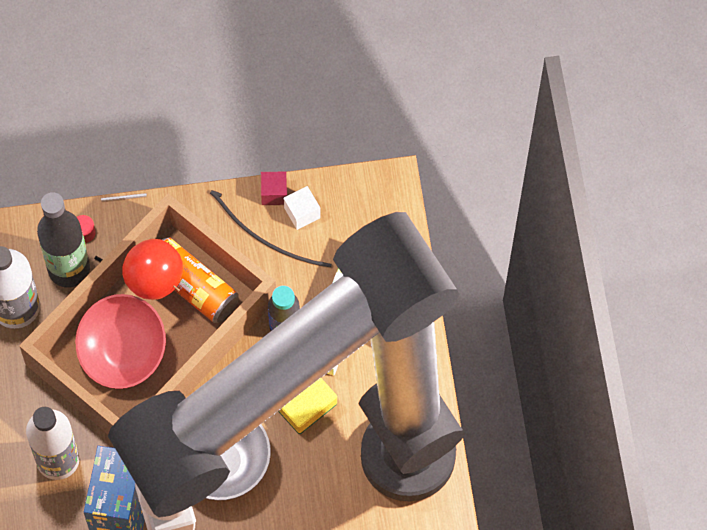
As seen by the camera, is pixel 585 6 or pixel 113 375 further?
pixel 585 6

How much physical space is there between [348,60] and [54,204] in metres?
1.182

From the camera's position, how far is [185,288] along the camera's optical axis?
11.657 ft

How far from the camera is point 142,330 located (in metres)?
3.550

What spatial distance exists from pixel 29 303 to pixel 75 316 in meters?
0.070

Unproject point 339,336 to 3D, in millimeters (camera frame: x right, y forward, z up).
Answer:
(-15, 2825, -79)

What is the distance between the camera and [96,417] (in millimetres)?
3484

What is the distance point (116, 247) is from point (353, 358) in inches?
14.24

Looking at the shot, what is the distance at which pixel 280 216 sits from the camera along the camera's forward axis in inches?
143.55

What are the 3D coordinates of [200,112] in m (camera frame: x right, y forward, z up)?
(-0.264, 4.441, 0.264)

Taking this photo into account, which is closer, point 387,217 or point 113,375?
point 387,217

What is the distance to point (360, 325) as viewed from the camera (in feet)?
9.260

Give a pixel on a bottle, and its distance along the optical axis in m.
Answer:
[52, 443], 3.372 m

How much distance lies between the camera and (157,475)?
2.864m

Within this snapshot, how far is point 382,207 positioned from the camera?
11.982 feet

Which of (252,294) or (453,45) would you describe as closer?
(252,294)

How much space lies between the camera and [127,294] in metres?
3.596

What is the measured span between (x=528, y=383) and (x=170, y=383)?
83.1 centimetres
